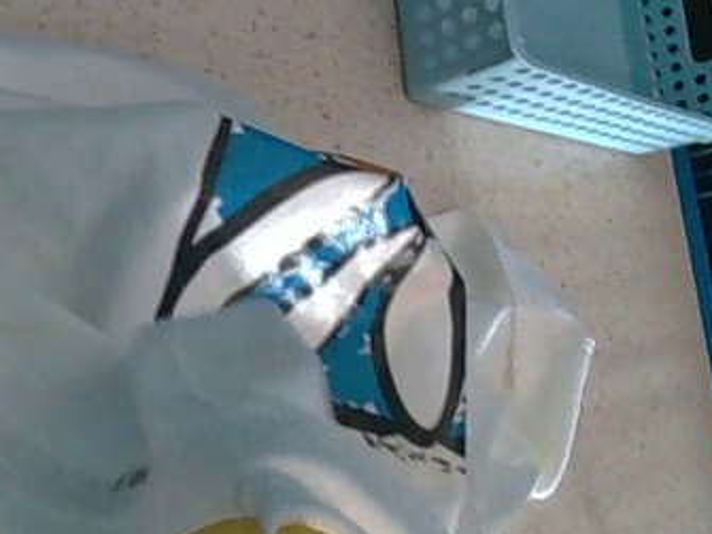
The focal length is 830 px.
Prompt: For this photo, is point (381, 67) or the cloth located at (1, 332) closer to the camera?
Response: the cloth located at (1, 332)

Prompt: Is point (485, 271) or is point (356, 275) the farther one from the camera?
Response: point (485, 271)

Prompt: Which of point (615, 11) and point (496, 509) is the camera farther from?
Response: point (615, 11)

Prompt: Which one's further back, point (88, 194) or point (332, 264)?
Response: point (332, 264)

Prompt: If you measured straight from point (88, 194) to point (356, 275) with a ruler, what would you get? No need to be exact.
Response: 99 mm

Prompt: Checking: how far is point (496, 509) from the cloth located at (1, 332)? No need to be exact.
Response: 281 mm

Prompt: Using depth, how far is point (332, 264) from point (485, 271)? No need to be exact.
Response: 212 mm

Prompt: Checking: how far is point (381, 67) from point (615, 11)? No need to be exact.
Response: 290 mm

